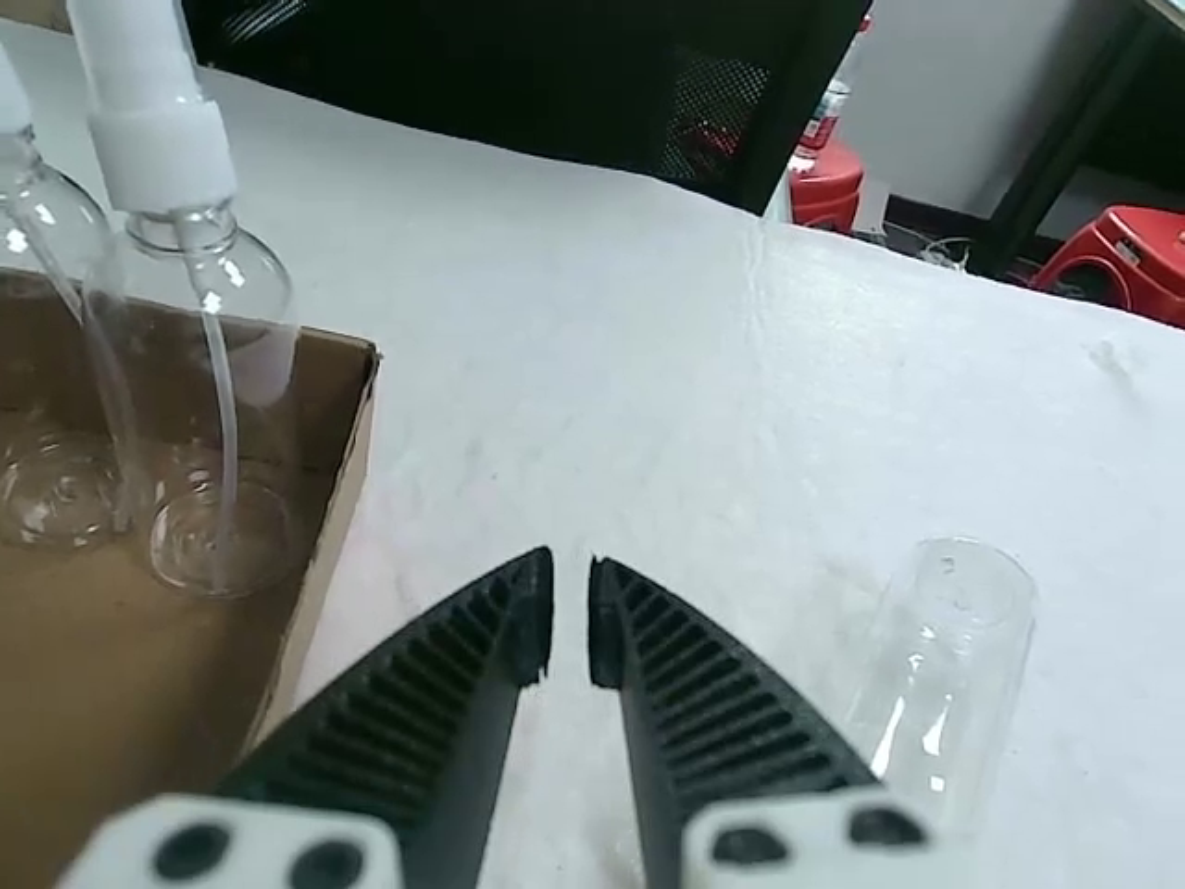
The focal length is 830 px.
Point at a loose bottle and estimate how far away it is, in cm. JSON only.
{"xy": [935, 676], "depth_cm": 25.6}
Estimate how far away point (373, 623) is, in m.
0.22
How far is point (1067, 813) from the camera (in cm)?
23.3
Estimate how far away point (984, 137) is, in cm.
198.4
